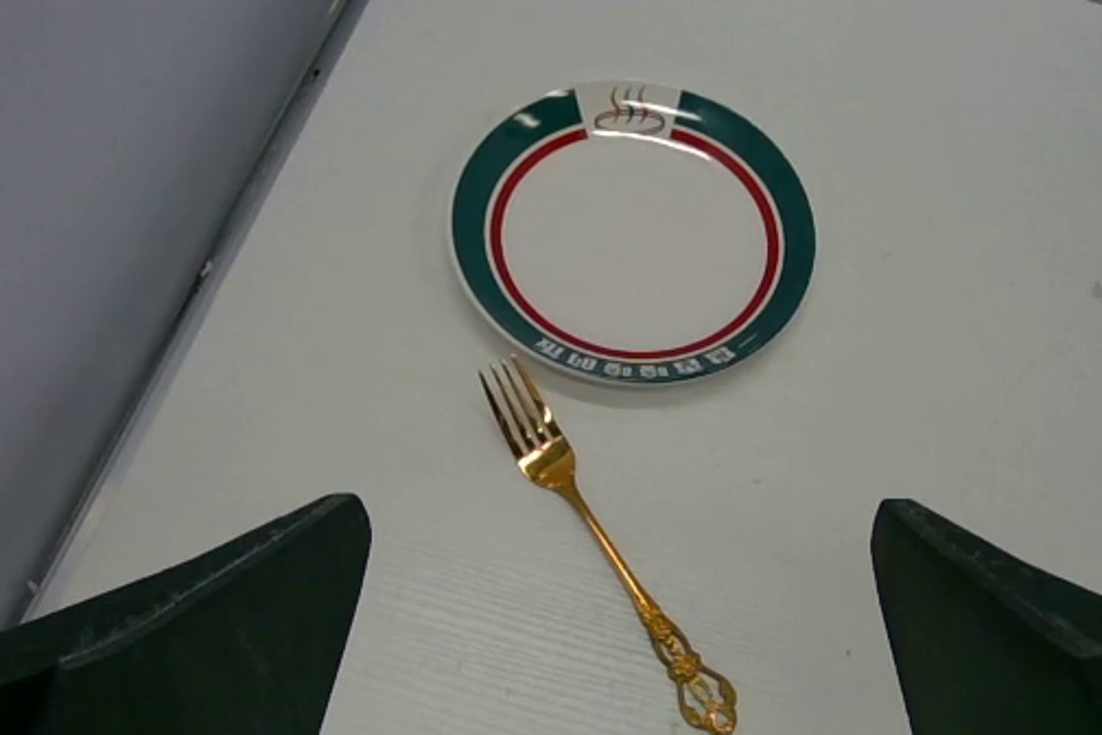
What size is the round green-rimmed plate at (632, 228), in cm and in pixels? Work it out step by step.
True size ≈ 19.8 cm
Opposite edges: (456, 198), (812, 269)
Size in the image = √((812 − 456)² + (269 − 198)²) = 363 px
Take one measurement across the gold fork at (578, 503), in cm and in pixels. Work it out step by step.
True size ≈ 20.8 cm
Opposite edges: (490, 368), (728, 733)
Size in the image = √((728 − 490)² + (733 − 368)²) = 436 px
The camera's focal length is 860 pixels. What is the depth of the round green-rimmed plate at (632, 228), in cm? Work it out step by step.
Distance from the camera = focal length × true size / size in the image = 860 × 19.8 / 363 = 46.9 cm
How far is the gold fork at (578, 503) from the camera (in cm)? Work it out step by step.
Distance from the camera = focal length × true size / size in the image = 860 × 20.8 / 436 = 41.0 cm
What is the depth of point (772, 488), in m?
0.426
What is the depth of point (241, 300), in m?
0.441
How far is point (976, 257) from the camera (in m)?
0.495
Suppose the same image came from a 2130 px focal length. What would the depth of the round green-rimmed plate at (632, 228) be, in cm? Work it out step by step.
Distance from the camera = focal length × true size / size in the image = 2130 × 19.8 / 363 = 116.2 cm
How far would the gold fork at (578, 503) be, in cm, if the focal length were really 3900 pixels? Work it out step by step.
Distance from the camera = focal length × true size / size in the image = 3900 × 20.8 / 436 = 186.1 cm
